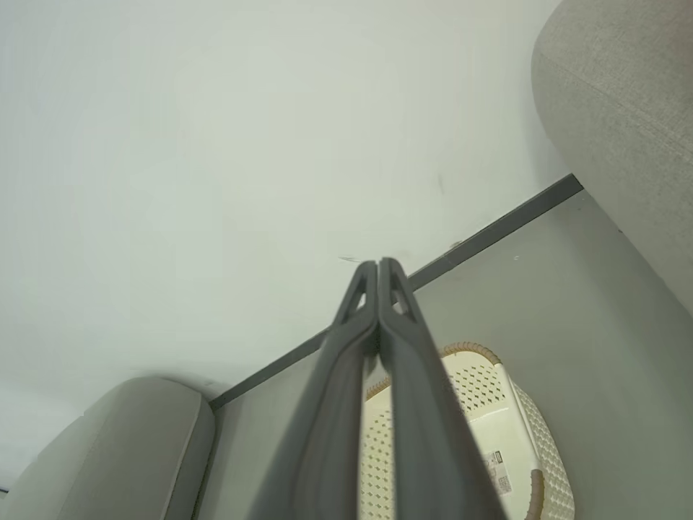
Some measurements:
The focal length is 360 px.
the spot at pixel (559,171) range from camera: 580 millimeters
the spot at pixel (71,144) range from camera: 595 millimeters
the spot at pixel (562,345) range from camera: 489 millimeters
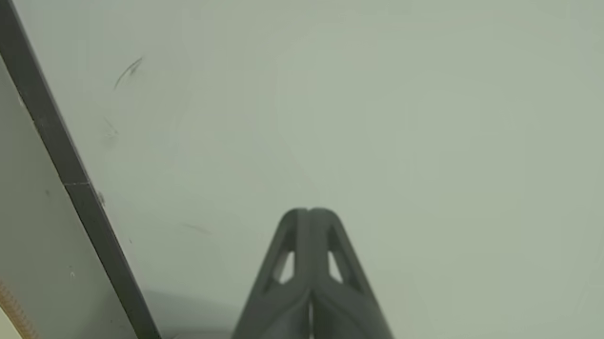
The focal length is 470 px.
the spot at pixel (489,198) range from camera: 608 millimeters
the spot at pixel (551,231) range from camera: 612 millimeters
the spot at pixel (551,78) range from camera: 518 millimeters
